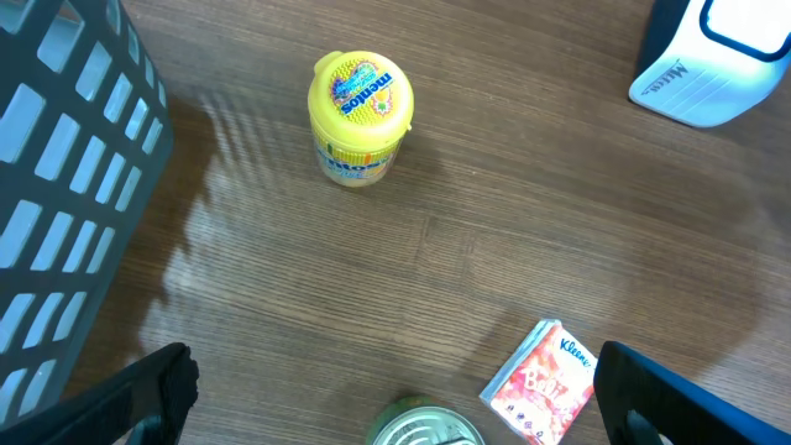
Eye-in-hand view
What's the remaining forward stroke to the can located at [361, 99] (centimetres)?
Close to 14 cm.
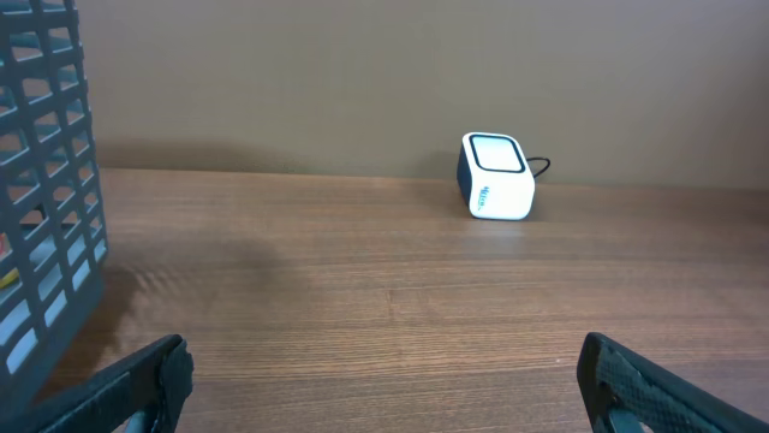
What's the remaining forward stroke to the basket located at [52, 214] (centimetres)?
Close to 15 cm.
